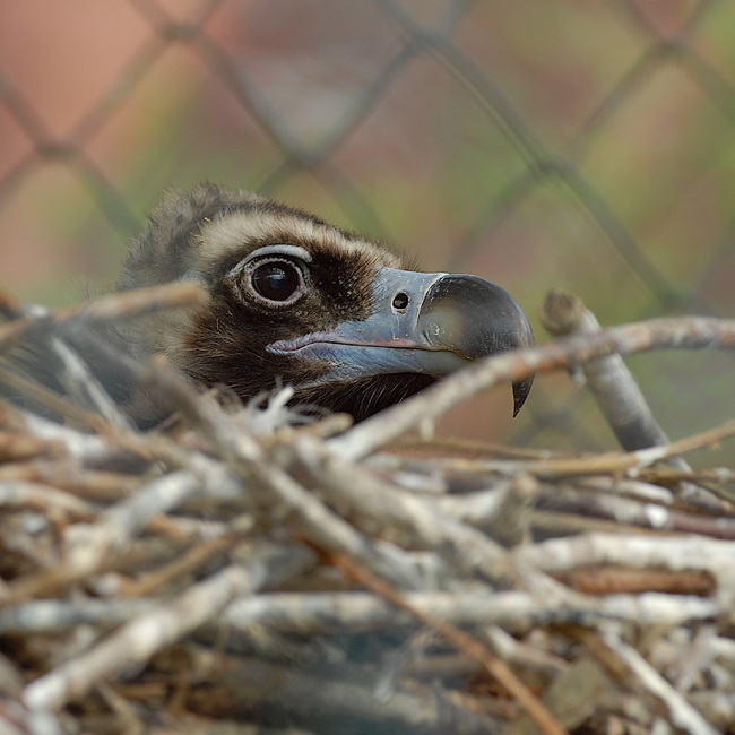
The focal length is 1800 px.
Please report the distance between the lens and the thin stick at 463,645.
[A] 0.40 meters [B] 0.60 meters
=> B
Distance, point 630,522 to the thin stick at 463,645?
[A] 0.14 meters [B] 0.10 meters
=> B
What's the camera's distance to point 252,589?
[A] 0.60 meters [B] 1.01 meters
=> A
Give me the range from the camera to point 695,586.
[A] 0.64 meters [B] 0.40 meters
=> A
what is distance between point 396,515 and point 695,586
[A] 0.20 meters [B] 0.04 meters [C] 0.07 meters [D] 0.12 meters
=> D
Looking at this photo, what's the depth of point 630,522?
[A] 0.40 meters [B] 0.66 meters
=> B
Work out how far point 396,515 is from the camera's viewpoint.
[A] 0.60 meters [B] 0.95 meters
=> A
